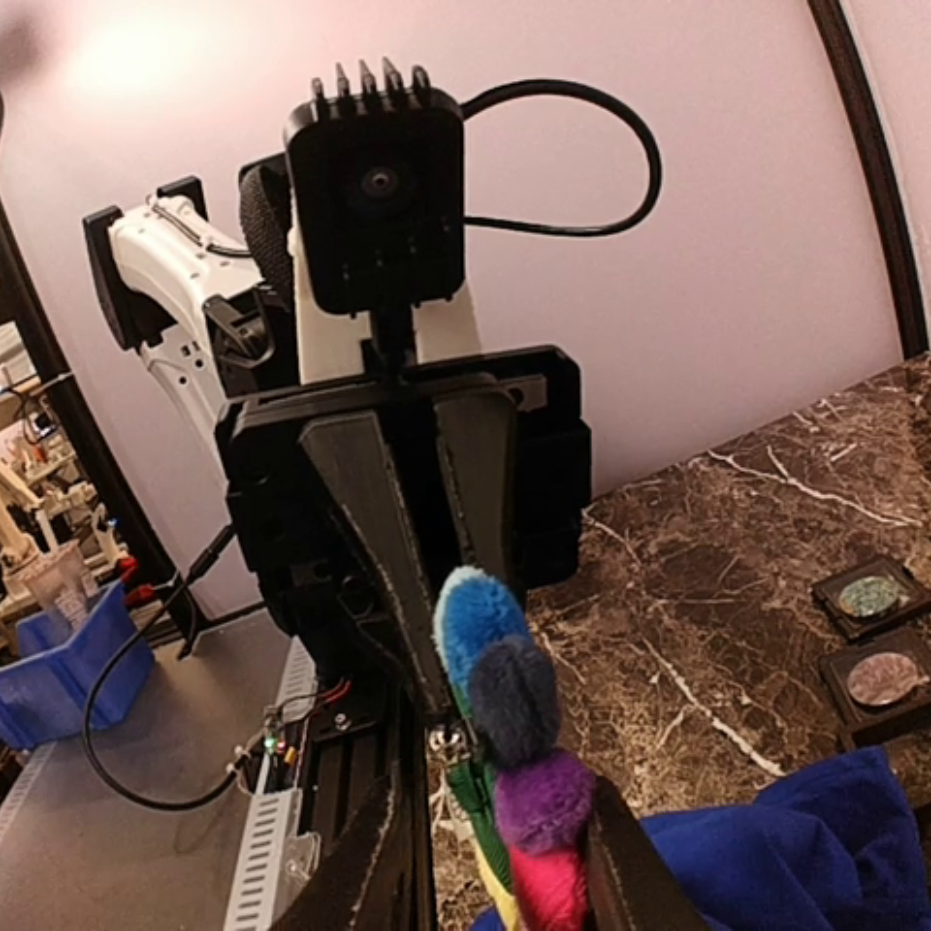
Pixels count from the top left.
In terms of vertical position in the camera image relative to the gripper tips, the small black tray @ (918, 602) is further up.
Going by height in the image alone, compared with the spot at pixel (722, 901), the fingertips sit higher.
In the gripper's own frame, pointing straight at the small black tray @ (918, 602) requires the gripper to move down.
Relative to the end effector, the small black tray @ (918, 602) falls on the right.
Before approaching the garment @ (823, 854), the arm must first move 14.2 centimeters to the right and 16.3 centimeters down.
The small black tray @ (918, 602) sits 37.9 centimeters from the camera.
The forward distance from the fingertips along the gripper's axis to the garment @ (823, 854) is 7.3 centimeters.
